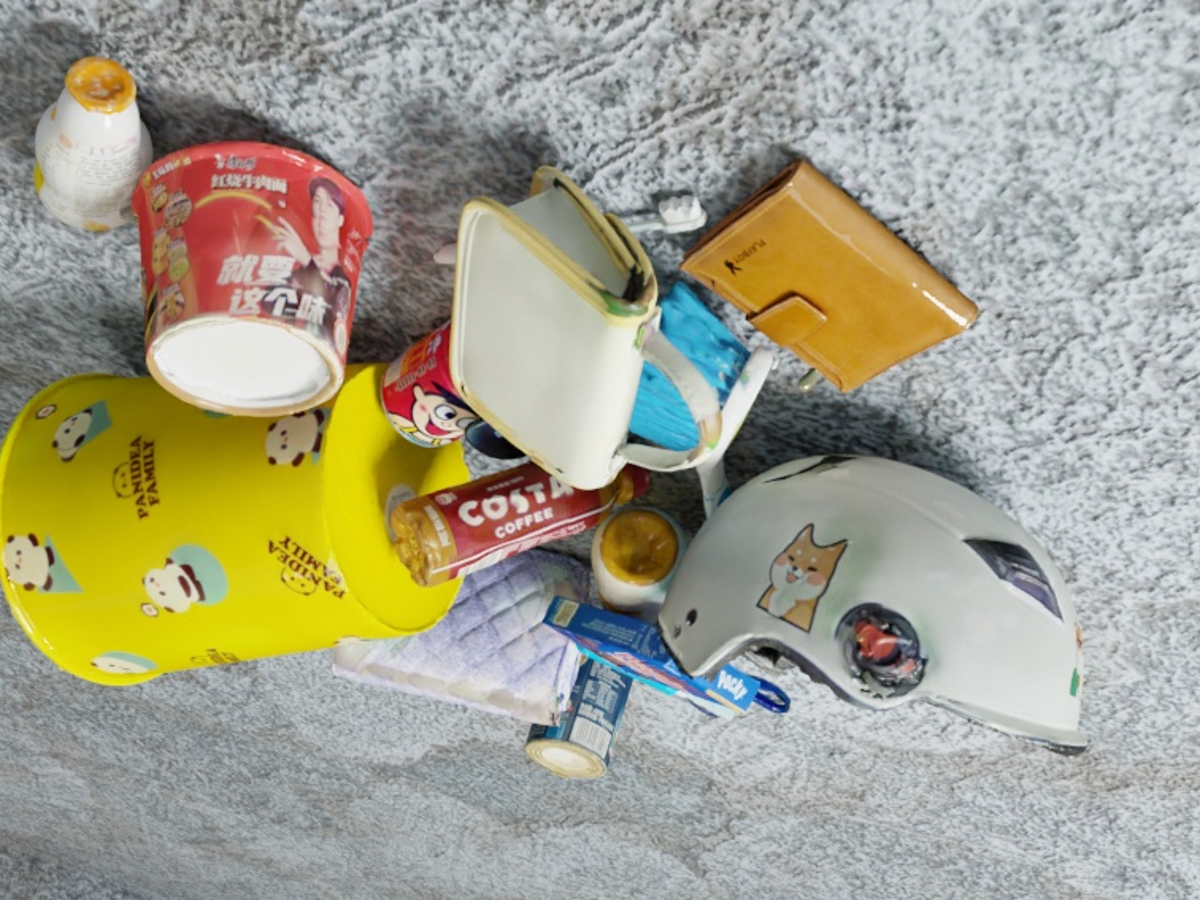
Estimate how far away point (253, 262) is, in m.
0.785
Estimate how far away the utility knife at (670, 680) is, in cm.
120.3
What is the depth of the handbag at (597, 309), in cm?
79.7
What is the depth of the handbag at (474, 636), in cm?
116.9
